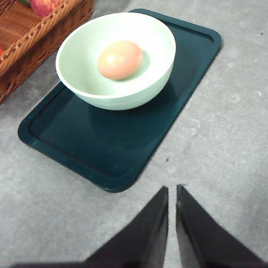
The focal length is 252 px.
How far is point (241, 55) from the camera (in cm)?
35.1
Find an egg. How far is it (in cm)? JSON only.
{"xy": [119, 60], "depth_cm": 30.1}
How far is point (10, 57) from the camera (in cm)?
27.9
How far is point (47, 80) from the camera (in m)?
0.348
